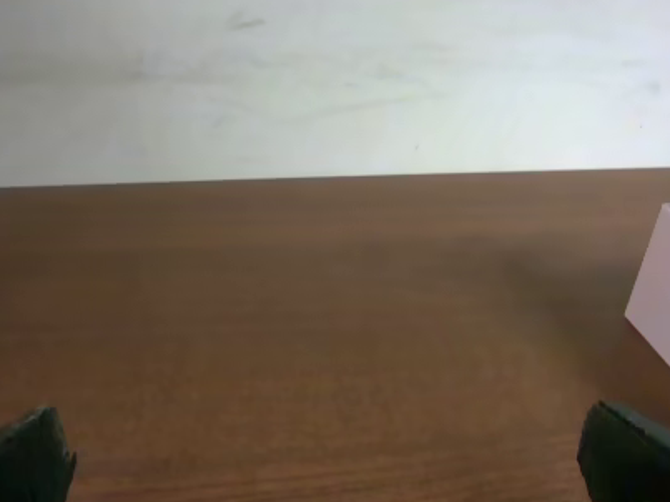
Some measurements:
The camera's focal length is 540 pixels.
Q: Okay, the surface at (93, 39) versus the surface at (594, 260): which one's closer to the camera?
A: surface at (594, 260)
Q: closest to cam between the surface at (660, 241) and the surface at (444, 469)?
A: surface at (444, 469)
Q: How far into the scene is the surface at (187, 436), counting from the camera? (in millimetres) No need to be exact. Just the number.
A: 309
Q: I'd like the distance from the camera to the surface at (95, 383). (in millimetres) No need to be exact. Just the number.
A: 345
